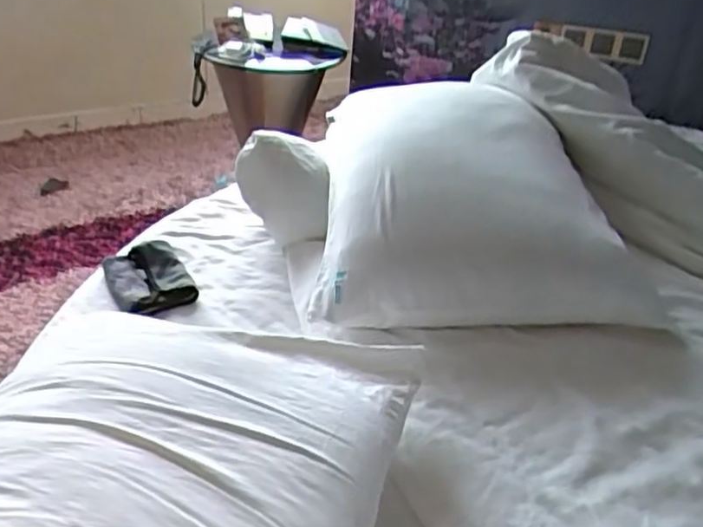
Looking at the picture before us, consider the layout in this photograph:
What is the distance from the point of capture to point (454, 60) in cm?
224.4

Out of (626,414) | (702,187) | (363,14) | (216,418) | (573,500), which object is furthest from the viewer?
(363,14)

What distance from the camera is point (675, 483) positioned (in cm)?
71.5

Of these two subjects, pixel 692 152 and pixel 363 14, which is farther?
pixel 363 14

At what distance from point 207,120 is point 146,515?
7.796 feet

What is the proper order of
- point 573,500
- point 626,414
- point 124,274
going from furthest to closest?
1. point 124,274
2. point 626,414
3. point 573,500

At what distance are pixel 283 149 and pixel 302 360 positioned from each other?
1.588ft

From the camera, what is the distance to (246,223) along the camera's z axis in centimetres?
116.7

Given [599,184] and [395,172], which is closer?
[395,172]

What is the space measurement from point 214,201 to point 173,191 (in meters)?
1.047

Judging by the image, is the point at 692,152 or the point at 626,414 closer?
the point at 626,414

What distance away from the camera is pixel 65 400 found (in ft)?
1.839

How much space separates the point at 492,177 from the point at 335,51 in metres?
1.247

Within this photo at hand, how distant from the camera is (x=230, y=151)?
2.520 meters

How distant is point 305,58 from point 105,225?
2.587ft

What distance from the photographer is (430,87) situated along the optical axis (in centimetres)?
127.8

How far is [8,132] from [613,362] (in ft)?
6.906

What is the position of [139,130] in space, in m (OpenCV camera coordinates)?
(-0.800, -0.503, 2.534)

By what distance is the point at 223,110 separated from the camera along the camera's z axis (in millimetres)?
2717

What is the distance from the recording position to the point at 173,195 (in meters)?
2.194

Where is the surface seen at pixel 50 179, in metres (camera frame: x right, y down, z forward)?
(-0.968, -0.269, 2.159)

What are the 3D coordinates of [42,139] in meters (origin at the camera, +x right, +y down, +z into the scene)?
(-1.060, -0.423, 2.297)

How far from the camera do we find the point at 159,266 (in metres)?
1.008
